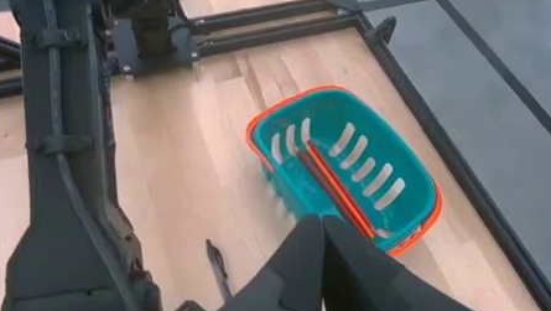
(1) How far off is the surface at [549, 117] from whoever took this picture (centimeters)?
Solution: 186.2 cm
(2) What depth does the camera see the surface at [203, 104] at (centimeters)?
Solution: 63.8 cm
(3) At what distance from the camera does the surface at [99, 179] appear (centimeters)?
Solution: 24.6 cm
(4) Between the surface at [294, 171] and the surface at [349, 31], which is at greater depth?
Solution: The surface at [349, 31]
(5) From this vantage point, how far off is the surface at [365, 39] (centimeters)?
Solution: 74.1 cm
(6) From the camera, how far is the surface at [196, 290] (centimeters)?
Solution: 48.6 cm
